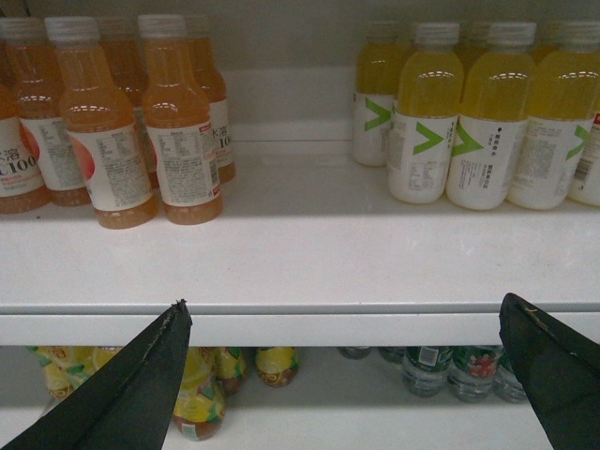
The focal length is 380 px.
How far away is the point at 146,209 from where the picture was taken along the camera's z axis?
15.86 inches

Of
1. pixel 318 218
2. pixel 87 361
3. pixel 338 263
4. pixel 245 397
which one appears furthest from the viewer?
pixel 245 397

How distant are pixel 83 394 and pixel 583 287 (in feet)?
1.193

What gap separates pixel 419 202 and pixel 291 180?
0.170 m

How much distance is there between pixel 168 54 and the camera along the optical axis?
0.333 metres

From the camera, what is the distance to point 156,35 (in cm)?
32.4

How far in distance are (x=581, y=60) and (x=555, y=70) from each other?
0.022 metres

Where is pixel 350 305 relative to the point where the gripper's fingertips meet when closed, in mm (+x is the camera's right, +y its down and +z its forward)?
(24, 31, 195)

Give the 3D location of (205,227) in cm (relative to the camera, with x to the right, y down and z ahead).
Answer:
(-10.8, -0.9, 39.8)

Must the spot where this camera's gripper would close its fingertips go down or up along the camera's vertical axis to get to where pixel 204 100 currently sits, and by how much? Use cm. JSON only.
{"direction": "up", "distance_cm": 15.4}

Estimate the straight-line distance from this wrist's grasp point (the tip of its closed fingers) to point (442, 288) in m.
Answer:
0.234

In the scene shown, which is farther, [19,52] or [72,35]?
[19,52]

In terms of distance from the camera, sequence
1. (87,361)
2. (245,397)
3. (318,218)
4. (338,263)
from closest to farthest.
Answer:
(338,263)
(318,218)
(87,361)
(245,397)

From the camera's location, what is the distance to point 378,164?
524 millimetres

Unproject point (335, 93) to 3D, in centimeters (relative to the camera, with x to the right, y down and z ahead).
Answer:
(3.8, -19.9, 52.3)

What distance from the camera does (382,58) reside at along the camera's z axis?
0.458m

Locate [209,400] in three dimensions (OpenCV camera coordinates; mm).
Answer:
(-120, 202, 461)

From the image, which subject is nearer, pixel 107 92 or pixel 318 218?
pixel 107 92

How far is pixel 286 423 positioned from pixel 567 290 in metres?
0.381

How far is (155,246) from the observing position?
37.0cm

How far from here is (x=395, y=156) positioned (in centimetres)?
41.7

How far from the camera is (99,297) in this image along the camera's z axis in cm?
30.6

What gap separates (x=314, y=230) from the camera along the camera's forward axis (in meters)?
0.394

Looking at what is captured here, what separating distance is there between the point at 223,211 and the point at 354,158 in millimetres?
218

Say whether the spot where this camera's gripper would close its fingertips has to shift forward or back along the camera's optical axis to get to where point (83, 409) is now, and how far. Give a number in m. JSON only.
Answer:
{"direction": "back", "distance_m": 0.036}

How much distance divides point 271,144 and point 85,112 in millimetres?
271

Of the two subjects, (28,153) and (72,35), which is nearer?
(72,35)
